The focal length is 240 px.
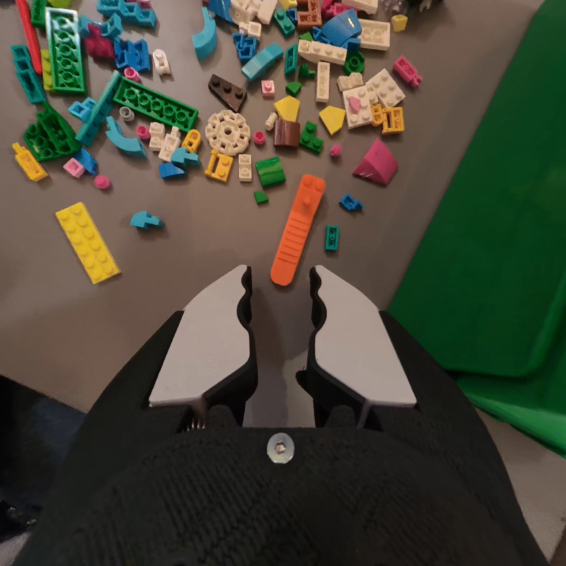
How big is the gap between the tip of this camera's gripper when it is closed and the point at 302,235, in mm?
29

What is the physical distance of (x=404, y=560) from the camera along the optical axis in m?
0.037

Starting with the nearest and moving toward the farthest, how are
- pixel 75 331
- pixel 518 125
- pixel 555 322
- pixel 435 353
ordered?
pixel 555 322
pixel 435 353
pixel 518 125
pixel 75 331

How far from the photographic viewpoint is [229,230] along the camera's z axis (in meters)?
0.157

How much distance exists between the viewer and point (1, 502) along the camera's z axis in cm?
25.1

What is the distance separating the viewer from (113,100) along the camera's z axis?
0.485 ft

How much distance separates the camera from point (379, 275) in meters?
0.167

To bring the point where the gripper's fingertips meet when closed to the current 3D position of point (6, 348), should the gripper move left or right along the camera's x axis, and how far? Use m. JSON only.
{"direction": "left", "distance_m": 0.166}

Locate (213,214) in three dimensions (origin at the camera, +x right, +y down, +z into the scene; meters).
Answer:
(-0.045, -0.045, 0.156)

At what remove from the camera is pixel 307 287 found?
16.2 centimetres

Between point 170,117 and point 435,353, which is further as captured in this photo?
point 170,117

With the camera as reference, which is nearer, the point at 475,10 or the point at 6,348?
the point at 6,348

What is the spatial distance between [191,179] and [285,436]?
156 mm

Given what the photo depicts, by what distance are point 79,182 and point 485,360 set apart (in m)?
0.223

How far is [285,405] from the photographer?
160 millimetres

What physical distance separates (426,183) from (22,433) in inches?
17.05

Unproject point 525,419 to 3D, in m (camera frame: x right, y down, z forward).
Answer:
(0.083, 0.047, 0.082)

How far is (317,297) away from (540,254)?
0.075 metres

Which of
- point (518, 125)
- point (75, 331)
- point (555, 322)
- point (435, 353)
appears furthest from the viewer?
point (75, 331)

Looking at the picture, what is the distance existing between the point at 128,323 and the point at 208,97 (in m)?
0.155

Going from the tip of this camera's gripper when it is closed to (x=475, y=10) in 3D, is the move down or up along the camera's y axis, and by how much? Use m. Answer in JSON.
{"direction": "up", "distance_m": 0.192}

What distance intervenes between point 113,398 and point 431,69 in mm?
262

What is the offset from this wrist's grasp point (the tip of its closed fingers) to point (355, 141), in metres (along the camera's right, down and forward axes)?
(0.051, -0.090, 0.021)

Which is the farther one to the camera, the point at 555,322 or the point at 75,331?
the point at 75,331

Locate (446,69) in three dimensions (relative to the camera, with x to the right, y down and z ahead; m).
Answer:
(0.118, -0.155, 0.172)

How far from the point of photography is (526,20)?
0.583 feet

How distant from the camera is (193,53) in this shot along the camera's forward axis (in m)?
0.155
